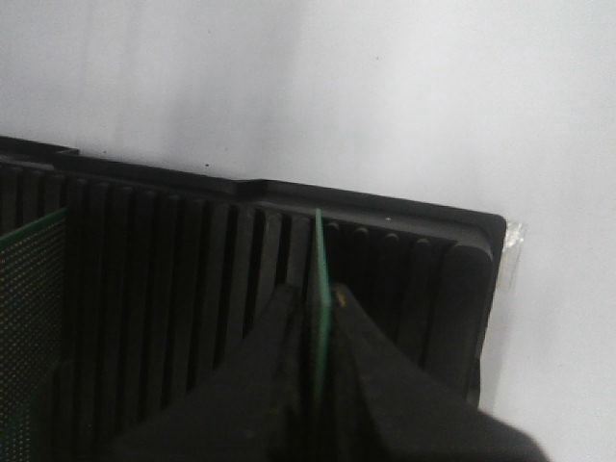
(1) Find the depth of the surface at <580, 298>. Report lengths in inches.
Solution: Roughly 6.5 inches
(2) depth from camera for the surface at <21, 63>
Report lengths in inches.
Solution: Roughly 8.6 inches
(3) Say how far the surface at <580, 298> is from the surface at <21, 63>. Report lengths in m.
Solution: Roughly 0.252 metres
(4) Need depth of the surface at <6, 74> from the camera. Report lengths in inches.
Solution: Roughly 8.7 inches
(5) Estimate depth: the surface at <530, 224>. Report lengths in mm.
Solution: Roughly 168 millimetres
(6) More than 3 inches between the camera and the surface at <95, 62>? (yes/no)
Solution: Yes
